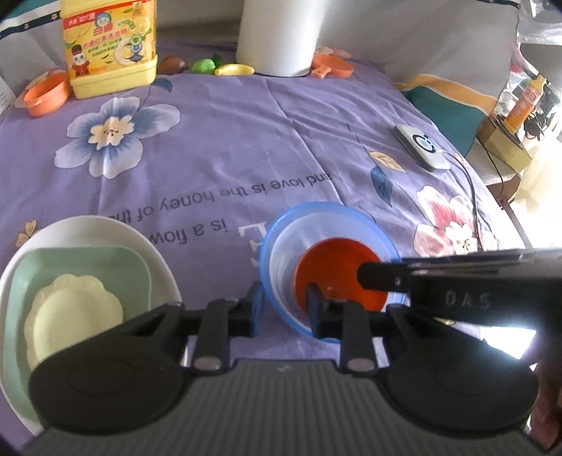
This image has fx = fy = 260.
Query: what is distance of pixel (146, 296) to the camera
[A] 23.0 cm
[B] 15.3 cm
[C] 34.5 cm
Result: B
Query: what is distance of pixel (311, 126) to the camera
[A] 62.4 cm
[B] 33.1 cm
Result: B
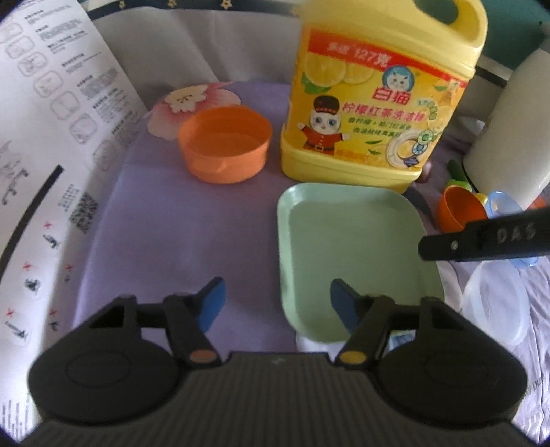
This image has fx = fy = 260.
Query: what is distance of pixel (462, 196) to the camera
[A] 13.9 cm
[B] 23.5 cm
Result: B
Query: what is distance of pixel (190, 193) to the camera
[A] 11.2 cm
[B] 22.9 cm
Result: B
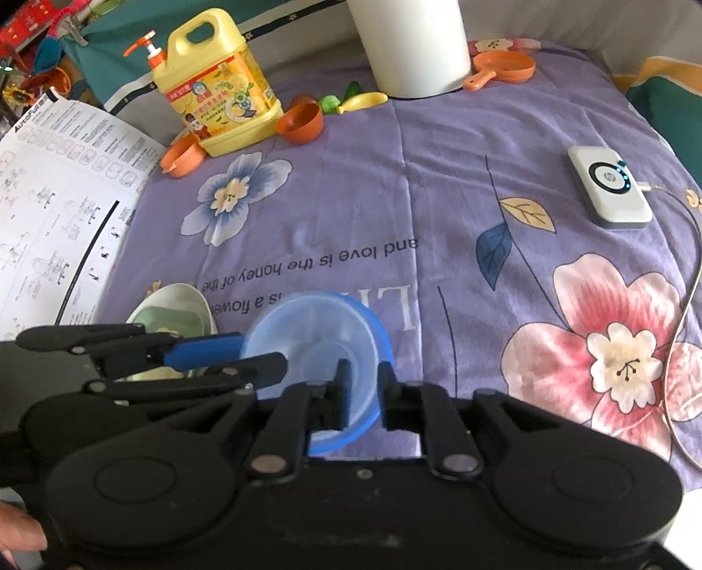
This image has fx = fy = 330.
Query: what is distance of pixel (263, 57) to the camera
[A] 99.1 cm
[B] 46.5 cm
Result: B
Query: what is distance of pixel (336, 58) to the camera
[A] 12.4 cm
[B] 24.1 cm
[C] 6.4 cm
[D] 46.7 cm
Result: D
